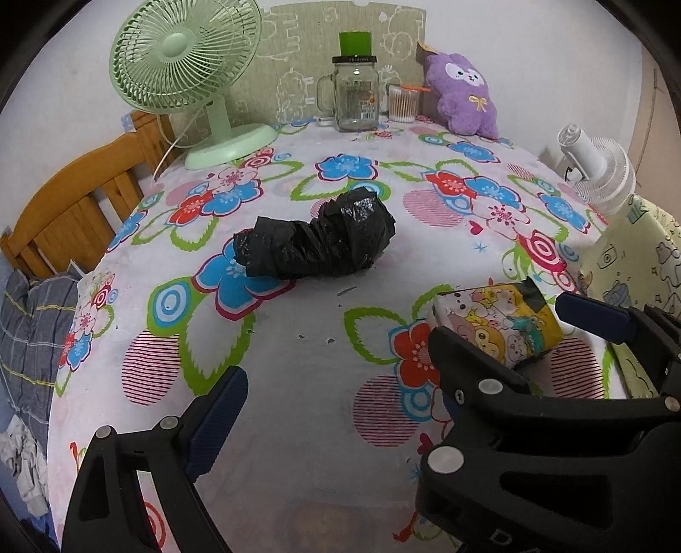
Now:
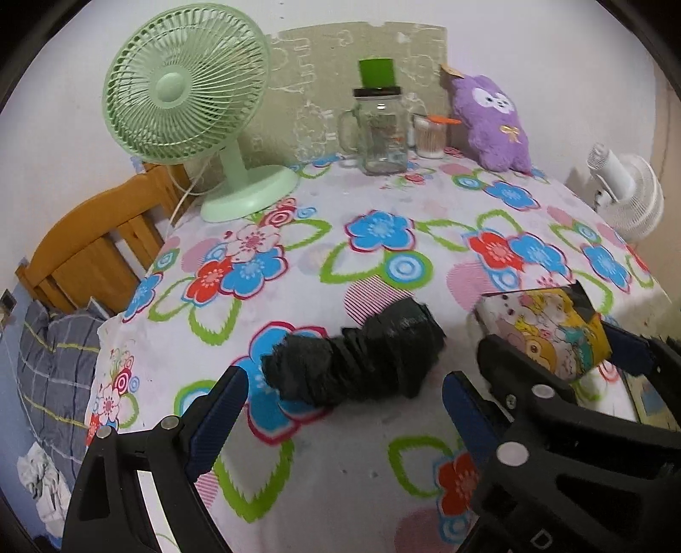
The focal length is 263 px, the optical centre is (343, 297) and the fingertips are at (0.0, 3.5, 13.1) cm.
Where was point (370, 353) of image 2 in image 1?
[329, 230]
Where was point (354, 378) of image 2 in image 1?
[314, 250]
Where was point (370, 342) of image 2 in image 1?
[328, 218]
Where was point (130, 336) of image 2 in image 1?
[113, 260]
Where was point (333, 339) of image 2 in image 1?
[297, 221]
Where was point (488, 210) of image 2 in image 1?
[448, 159]
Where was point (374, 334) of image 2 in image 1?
[332, 211]
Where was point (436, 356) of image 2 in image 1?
[387, 239]
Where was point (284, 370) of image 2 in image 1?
[251, 245]
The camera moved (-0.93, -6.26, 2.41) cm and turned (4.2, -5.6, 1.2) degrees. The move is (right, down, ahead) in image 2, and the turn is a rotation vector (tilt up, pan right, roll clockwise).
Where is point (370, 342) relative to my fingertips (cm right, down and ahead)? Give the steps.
Match in image 1: (328, 218)
Lens distortion: small
Corrected for the turn = (328, 218) rotated by (-4.2, 5.6, -1.2) degrees = (352, 239)
Disparity in y = 239 - 342 = -103 px
Pixels from centre = 239 - 297 = -58 px
Depth = (focal length × move down - pixels from centre × move ahead) / disparity = (263 × (-6.26) - (-58) × 2.41) / (-103) = (-1646.38 - (-139.78)) / (-103) = -1506.6 / (-103) = 14.6 cm
Right of the camera = (x - centre x) × depth / focal length = (370 - 343) × 14.6 / 263 = 1.5 cm
Down from the camera = (y - centre y) × depth / focal length = (342 - 297) × 14.6 / 263 = 2.5 cm
From the fingertips = (right, down, depth) - fingertips = (1.5, 2.5, 14.6) - (0.0, 3.5, 13.1) = (1.5, -1.0, 1.5) cm
If I closed now, would that point be between the fingertips? no
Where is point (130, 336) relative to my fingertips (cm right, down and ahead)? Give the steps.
Match in image 1: (113, 260)
Lens distortion: too large to triangulate
Estimated depth ≈ 21.4 cm
Right of the camera ≈ -23.2 cm
Down from the camera ≈ 4.2 cm
From the fingertips = (right, down, depth) - fingertips = (-23.2, 4.2, 21.4) - (0.0, 3.5, 13.1) = (-23.2, 0.7, 8.3) cm
If I closed now, would that point be between the fingertips? no
